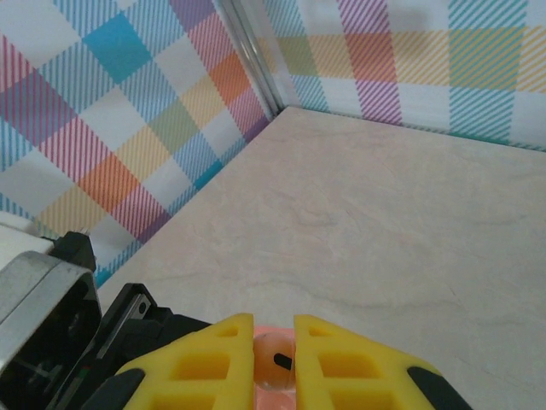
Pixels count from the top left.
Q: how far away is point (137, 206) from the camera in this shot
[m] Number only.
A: 0.708
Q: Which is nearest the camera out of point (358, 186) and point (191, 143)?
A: point (358, 186)
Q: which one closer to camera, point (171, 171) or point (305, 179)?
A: point (305, 179)
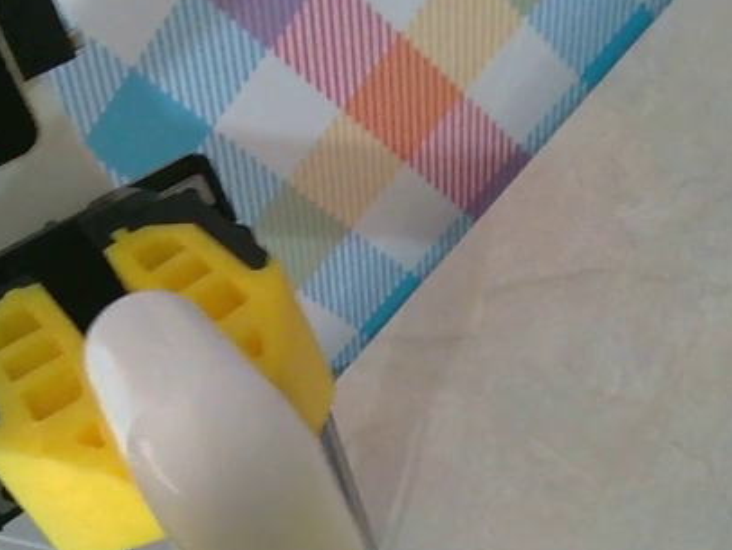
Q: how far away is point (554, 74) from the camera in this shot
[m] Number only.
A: 0.737
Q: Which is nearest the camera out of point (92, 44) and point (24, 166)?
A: point (24, 166)
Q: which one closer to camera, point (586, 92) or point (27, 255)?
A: point (27, 255)
